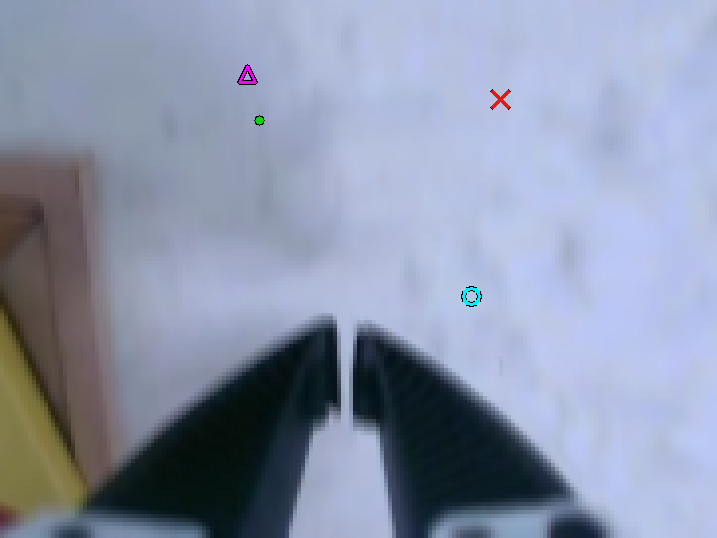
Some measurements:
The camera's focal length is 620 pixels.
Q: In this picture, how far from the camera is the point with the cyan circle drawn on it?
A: about 15.2 cm
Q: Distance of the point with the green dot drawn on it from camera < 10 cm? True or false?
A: false
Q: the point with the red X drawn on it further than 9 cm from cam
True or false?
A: true
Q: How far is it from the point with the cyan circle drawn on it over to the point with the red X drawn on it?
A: about 4.7 cm
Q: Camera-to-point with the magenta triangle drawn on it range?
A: about 13.5 cm
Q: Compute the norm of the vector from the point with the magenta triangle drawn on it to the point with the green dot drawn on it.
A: about 1.0 cm
